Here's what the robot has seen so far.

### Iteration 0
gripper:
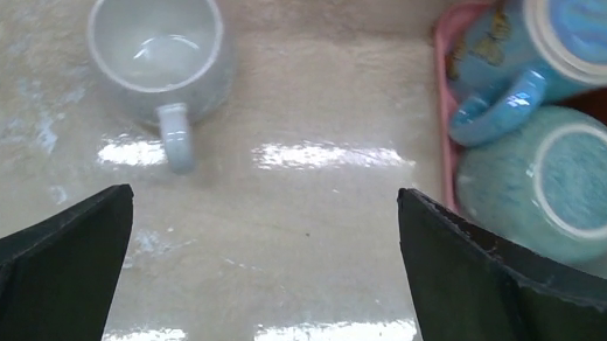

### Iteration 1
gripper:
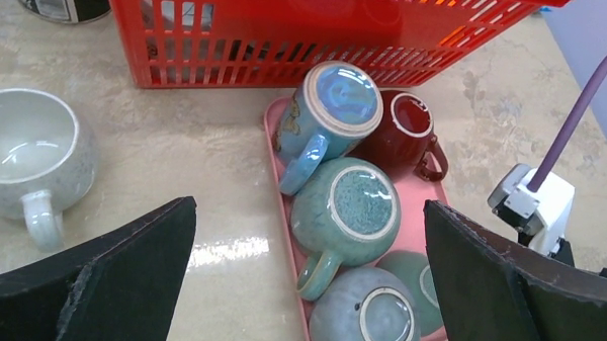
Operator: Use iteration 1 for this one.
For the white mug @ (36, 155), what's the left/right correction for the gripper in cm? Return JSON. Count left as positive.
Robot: {"left_cm": 25.9}
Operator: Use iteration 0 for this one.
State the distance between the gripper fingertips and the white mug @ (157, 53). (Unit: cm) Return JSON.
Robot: {"estimate_cm": 23.4}
